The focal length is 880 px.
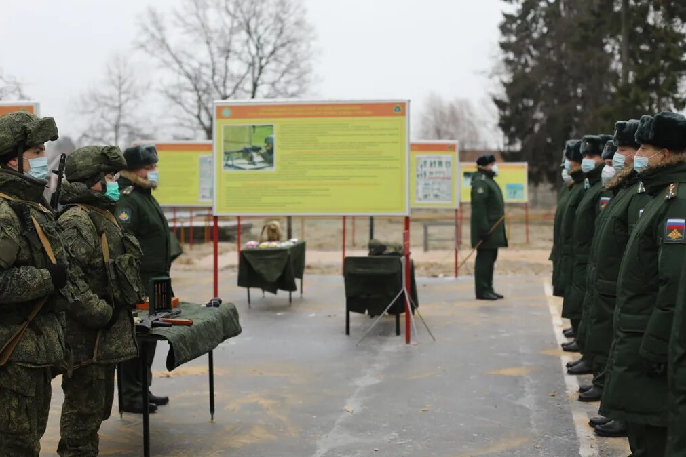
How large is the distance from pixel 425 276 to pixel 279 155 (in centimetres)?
736

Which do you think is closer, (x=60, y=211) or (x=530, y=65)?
(x=60, y=211)

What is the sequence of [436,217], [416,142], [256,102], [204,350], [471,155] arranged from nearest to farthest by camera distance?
1. [204,350]
2. [256,102]
3. [416,142]
4. [436,217]
5. [471,155]

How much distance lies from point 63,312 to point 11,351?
430 millimetres

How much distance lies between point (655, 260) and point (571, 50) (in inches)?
1325

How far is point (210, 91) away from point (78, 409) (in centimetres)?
4266

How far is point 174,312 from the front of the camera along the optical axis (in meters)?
5.87

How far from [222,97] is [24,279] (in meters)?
43.2

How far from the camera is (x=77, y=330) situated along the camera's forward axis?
4.73 m

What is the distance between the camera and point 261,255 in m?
12.3

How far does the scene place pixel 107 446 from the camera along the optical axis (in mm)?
5744

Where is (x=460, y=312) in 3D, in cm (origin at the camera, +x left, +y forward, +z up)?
(-159, 1189, -113)

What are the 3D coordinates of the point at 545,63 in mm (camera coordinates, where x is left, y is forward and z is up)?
(-9308, 40538, 7609)

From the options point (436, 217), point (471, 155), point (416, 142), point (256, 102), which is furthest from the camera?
point (471, 155)

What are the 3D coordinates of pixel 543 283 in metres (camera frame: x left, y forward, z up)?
(-3.48, 15.25, -0.96)

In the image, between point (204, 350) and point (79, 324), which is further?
point (204, 350)

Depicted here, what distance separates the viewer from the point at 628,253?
4327mm

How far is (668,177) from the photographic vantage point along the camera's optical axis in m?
4.28

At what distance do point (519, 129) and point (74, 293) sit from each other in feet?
131

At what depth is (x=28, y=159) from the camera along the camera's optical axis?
4.13 meters

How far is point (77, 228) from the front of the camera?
474cm

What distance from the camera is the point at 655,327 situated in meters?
3.67
